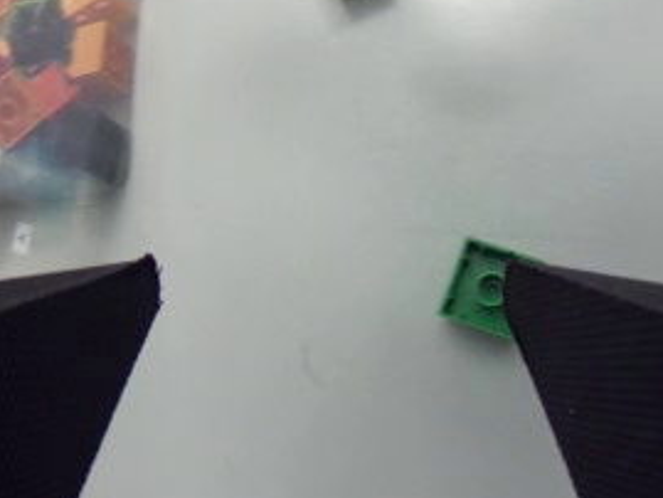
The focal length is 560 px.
Operator: Work out how far the green brick located at <481, 287> is from the camera's viewpoint. Measure in meters. Digits only.
Robot: 0.206
Operator: Could you estimate how far the spot at pixel <373, 131> is from the camera? Measure in meters. Digits only.
Robot: 0.246
Operator: Please estimate how far the green brick located at <481, 287> lies from the spot at pixel <614, 104>. Measure in meters. Digits only.
Robot: 0.100
Operator: Between the spot at pixel <48, 149> and the spot at pixel <296, 363>, what's the distance? Measure in meters. Digits only.
Robot: 0.147
Operator: Depth-wise, the spot at pixel <151, 65> or the spot at pixel <614, 104>: which comes first?
Robot: spot at pixel <614, 104>
Operator: Is the spot at pixel <198, 18> at a shallower depth than the spot at pixel <272, 432>? True or false?
Robot: false
Operator: How far do you reckon the spot at pixel <272, 432> is from the spot at pixel <151, 65>? Measure in meters. Digits only.
Robot: 0.203
Operator: distance from camera to the spot at pixel <48, 149>? Measure in meters. Digits only.
Robot: 0.230
